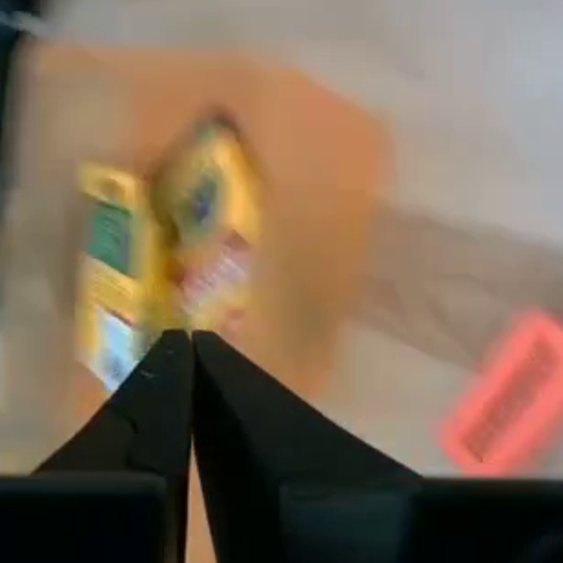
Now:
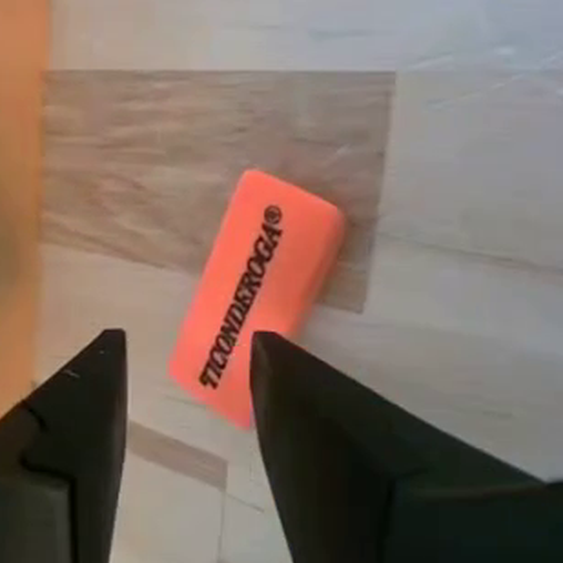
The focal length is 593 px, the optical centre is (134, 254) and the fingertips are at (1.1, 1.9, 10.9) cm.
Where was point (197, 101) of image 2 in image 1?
[494, 250]
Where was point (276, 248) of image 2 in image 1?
[541, 370]
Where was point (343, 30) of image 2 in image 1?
out of view
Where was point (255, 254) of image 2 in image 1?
[521, 370]
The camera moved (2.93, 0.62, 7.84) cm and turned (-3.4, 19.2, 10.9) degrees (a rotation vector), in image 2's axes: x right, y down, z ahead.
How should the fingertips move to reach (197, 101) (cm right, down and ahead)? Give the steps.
Match in image 1: (494, 250)
Lens distortion: small
Corrected for the turn = (494, 250) rotated by (3.4, -19.2, -10.9) degrees = (253, 175)
Shift in y = 175 − 101 = 74 px
Pixels from centre = 175 − 254 = -79 px
Depth = (focal length × move down − pixels from centre × move ahead) ÷ shift = (593 × 0.62 − (-79) × 7.84) ÷ 74 = (367.66 − (-619.36)) ÷ 74 = 987.02 ÷ 74 = 13.3 cm
Right of the camera = (x − centre x) × depth ÷ focal length = (197 − 134) × 13.3 ÷ 593 = 1.4 cm
Down from the camera = (y − centre y) × depth ÷ focal length = (101 − 254) × 13.3 ÷ 593 = -3.4 cm
From the fingertips = (right, down, depth) − fingertips = (1.4, -3.4, 13.3) − (1.1, 1.9, 10.9) = (0.3, -5.3, 2.4) cm
Between the fingers? no
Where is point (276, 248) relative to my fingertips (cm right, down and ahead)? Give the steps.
Match in image 1: (541, 370)
Lens distortion: small, but there's too little parallax to triangulate reliably
Depth ≈ 11.4 cm
Right of the camera = (x − centre x) × depth ÷ focal length = (276 − 134) × 11.4 ÷ 593 = 2.7 cm
Down from the camera = (y − centre y) × depth ÷ focal length = (248 − 254) × 11.4 ÷ 593 = -0.1 cm
From the fingertips = (right, down, depth) − fingertips = (2.7, -0.1, 11.4) − (1.1, 1.9, 10.9) = (1.6, -2.0, 0.5) cm
Between the fingers? maybe
